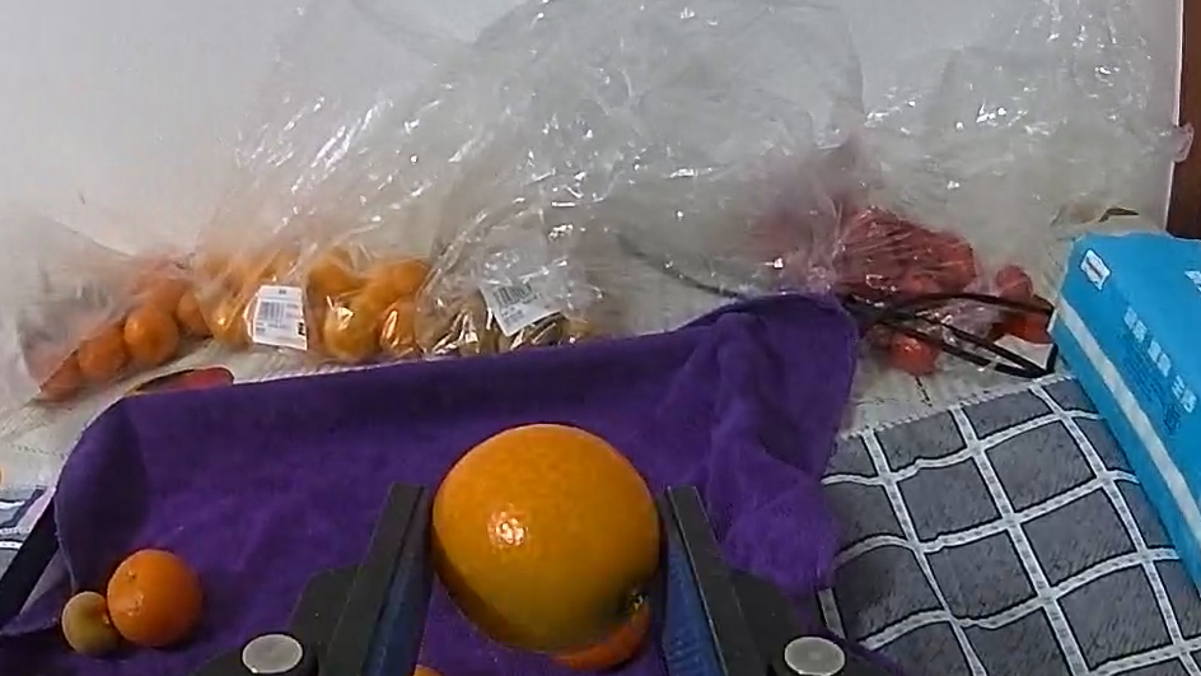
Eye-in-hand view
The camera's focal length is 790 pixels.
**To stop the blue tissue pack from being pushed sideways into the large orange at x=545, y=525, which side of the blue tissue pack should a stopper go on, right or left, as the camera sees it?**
left

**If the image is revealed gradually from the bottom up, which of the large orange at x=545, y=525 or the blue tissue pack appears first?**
the large orange

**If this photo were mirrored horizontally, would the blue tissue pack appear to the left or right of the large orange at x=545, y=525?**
left

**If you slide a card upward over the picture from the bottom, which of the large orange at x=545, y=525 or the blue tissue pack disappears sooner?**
the large orange

